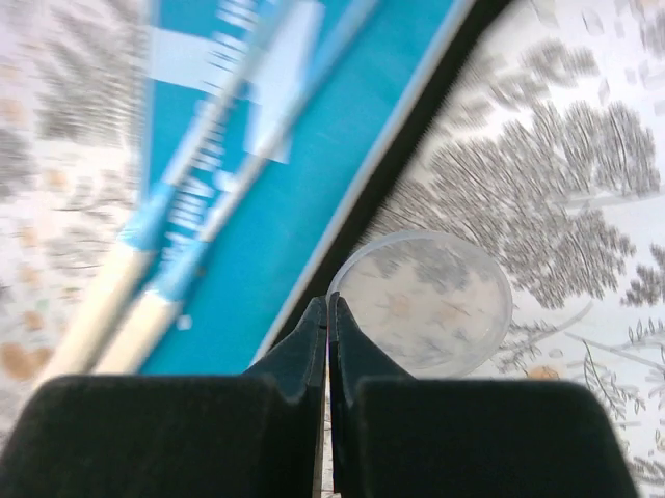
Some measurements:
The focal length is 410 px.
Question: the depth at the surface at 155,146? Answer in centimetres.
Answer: About 25.3 cm.

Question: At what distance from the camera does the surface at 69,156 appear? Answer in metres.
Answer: About 0.292 m.

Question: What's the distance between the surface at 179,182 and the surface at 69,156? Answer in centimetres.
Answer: About 11.1 cm.

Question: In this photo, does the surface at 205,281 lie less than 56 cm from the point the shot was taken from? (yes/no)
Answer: Yes.

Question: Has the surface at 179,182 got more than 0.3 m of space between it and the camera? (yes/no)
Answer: No.

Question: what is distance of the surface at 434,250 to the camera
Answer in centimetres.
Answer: About 23.7 cm.

